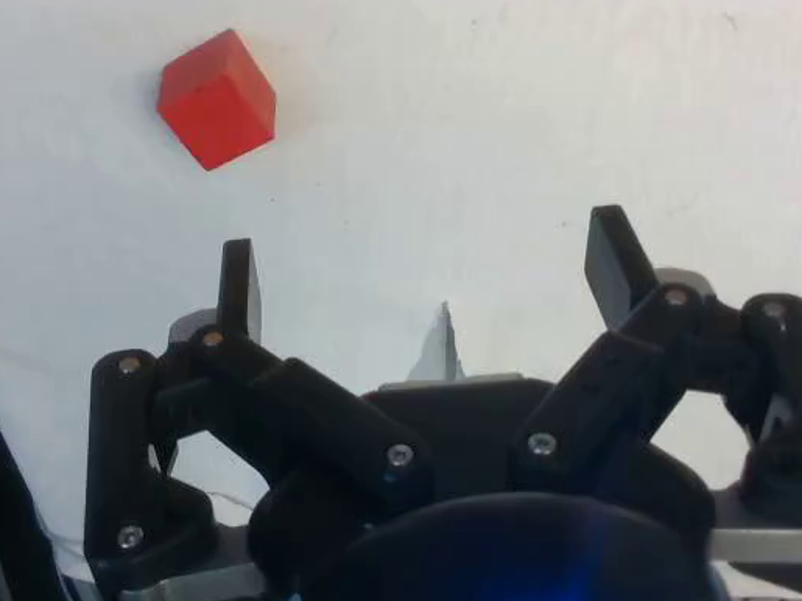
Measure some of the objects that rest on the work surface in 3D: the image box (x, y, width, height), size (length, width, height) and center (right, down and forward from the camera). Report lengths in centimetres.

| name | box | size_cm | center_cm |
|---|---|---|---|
| red cube | [157, 30, 119, 140] | [5.2, 5.1, 5.3] | [-10.6, -12.1, 55.9] |

